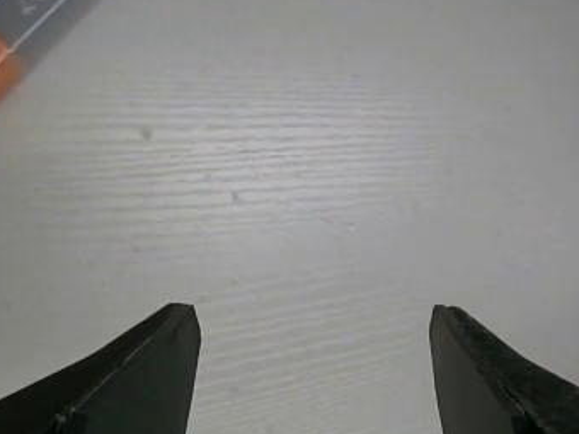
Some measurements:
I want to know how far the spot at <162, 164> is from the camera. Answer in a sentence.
The camera depth at the spot at <162, 164> is 257 millimetres.
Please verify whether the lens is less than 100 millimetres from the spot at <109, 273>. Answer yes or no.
No
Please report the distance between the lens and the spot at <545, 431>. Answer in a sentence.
The camera depth at the spot at <545, 431> is 73 millimetres.
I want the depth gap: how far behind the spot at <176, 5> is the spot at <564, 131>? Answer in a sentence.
The spot at <564, 131> is farther from the camera than the spot at <176, 5> by 59 millimetres.
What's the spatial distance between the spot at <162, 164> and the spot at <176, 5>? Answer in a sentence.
The estimated distance from the spot at <176, 5> to the spot at <162, 164> is 65 millimetres.
